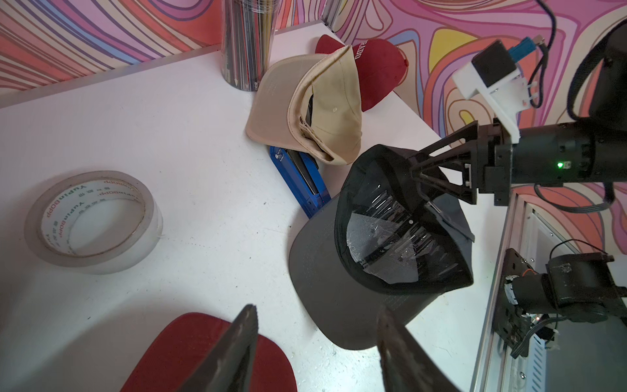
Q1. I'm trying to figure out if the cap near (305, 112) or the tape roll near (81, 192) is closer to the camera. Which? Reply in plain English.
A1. When the cap near (305, 112) and the tape roll near (81, 192) are compared by distance to the camera, the closer is the tape roll.

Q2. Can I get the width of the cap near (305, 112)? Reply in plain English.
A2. The cap near (305, 112) has a width of 212 millimeters.

